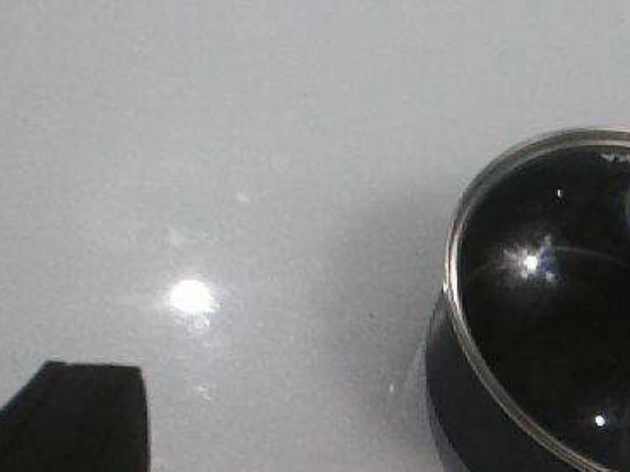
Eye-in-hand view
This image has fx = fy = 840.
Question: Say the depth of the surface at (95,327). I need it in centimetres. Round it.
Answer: Around 41 cm

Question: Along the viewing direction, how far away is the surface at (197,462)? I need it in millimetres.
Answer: Around 373 mm

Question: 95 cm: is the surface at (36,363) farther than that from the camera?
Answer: No

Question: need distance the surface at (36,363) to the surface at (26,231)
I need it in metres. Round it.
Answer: Around 0.07 m

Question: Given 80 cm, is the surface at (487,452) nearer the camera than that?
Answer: Yes

